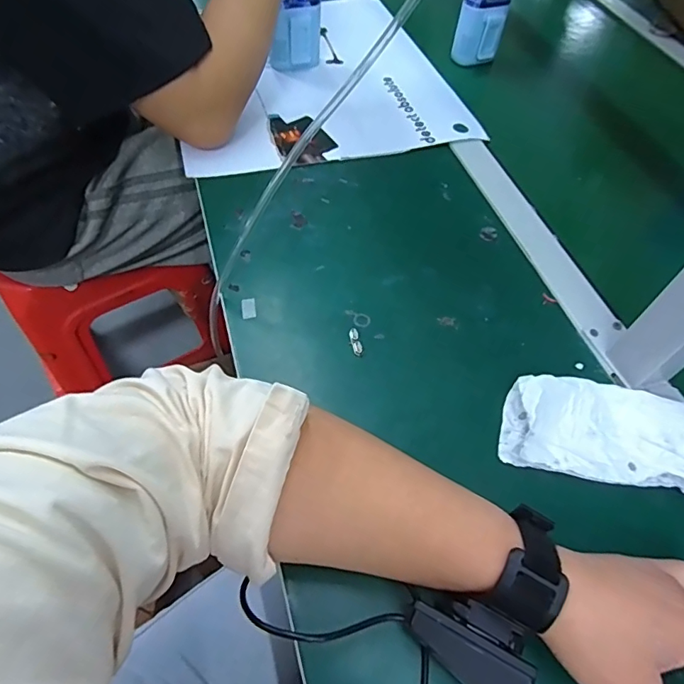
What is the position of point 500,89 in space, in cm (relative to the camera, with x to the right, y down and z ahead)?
(35.0, -55.8, 106.4)

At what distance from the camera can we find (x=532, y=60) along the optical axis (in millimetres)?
1011

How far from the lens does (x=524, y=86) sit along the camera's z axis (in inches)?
40.57

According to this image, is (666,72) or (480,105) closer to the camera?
(666,72)

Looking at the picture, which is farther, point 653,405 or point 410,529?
point 653,405

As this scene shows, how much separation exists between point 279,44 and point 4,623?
2.141 ft

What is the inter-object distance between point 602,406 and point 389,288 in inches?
7.91

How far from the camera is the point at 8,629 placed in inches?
6.41

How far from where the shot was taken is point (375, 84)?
642 mm

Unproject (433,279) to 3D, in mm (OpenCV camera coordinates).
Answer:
(86, -58, 454)

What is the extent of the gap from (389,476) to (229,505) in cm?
8.9

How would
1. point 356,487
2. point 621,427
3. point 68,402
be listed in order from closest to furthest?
point 68,402 → point 356,487 → point 621,427

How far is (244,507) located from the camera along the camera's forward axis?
260 mm

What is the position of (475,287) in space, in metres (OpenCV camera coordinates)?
(0.125, -0.051, 0.451)

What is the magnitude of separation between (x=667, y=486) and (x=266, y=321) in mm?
332

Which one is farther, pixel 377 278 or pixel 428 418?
pixel 377 278

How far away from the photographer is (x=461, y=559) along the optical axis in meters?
0.26

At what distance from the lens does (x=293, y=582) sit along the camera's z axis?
307mm

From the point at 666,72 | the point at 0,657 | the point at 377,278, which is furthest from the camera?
the point at 666,72

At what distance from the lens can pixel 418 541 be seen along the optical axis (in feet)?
0.88

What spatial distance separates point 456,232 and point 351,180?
130 mm

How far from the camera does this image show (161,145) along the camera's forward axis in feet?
2.18

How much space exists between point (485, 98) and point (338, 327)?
924mm
